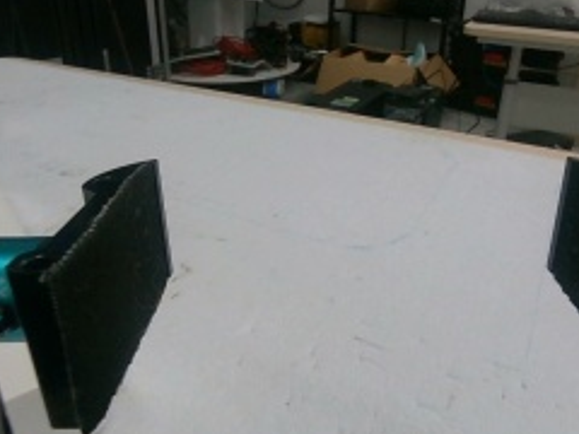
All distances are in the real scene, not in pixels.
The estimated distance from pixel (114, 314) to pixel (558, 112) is 1.931 meters.
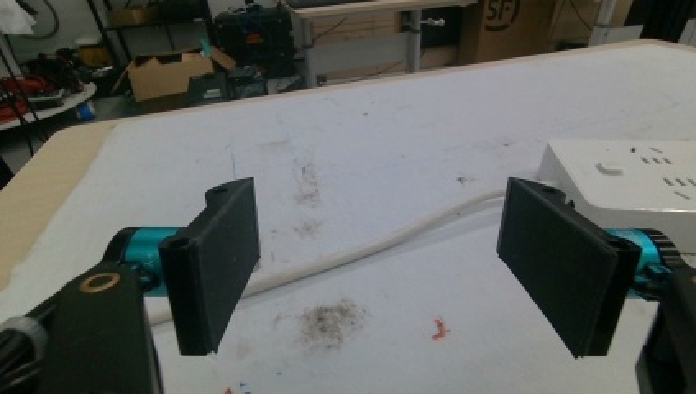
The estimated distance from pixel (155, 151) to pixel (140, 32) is 3.006 meters.
